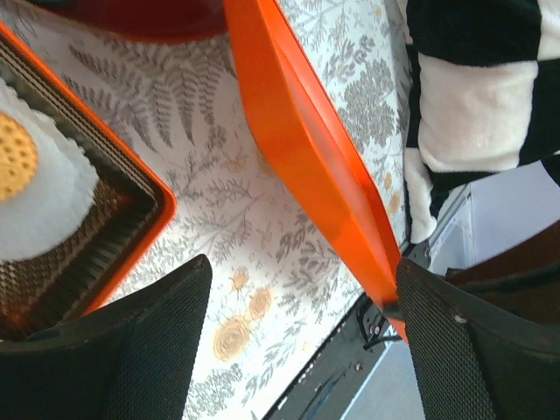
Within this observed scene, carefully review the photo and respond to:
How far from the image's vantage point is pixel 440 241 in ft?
2.135

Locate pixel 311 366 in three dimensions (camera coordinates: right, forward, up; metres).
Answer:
(0.037, 0.429, -0.180)

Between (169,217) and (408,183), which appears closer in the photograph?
(169,217)

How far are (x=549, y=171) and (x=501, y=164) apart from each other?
17.1 centimetres

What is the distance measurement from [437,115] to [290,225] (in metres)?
0.259

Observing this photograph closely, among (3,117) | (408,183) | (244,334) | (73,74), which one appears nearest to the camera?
(3,117)

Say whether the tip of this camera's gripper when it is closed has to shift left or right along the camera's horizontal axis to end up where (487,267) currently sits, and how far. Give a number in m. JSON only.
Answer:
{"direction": "right", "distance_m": 0.099}

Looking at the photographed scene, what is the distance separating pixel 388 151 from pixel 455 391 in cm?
43.8

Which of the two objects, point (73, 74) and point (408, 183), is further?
point (408, 183)

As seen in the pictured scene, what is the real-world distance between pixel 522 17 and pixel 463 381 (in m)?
0.413

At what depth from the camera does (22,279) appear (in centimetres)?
22.1

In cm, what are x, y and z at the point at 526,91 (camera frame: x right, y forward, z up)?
(27.8, 40.2, 13.4)

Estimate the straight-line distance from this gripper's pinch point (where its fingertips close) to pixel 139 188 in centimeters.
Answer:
12.3

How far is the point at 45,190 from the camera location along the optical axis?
0.222 m

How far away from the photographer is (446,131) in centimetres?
47.6

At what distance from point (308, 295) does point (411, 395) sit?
40.4 centimetres

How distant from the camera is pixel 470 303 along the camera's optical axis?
9.3 centimetres

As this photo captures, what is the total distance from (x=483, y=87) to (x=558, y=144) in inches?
5.15

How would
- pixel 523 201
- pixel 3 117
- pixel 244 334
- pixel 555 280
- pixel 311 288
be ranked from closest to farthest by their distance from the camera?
pixel 555 280 → pixel 3 117 → pixel 244 334 → pixel 311 288 → pixel 523 201

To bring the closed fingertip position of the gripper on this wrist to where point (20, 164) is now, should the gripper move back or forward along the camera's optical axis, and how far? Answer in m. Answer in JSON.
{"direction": "forward", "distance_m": 0.057}

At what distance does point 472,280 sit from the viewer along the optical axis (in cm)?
19.2

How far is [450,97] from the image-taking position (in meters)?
0.452

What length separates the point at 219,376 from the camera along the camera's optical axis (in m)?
0.337

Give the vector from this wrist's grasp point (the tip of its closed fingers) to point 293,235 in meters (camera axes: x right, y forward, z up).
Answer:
(0.005, 0.233, -0.006)

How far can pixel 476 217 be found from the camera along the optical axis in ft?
2.482

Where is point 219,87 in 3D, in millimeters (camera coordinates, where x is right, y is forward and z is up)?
(-47, 299, 95)

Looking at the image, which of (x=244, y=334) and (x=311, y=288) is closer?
(x=244, y=334)
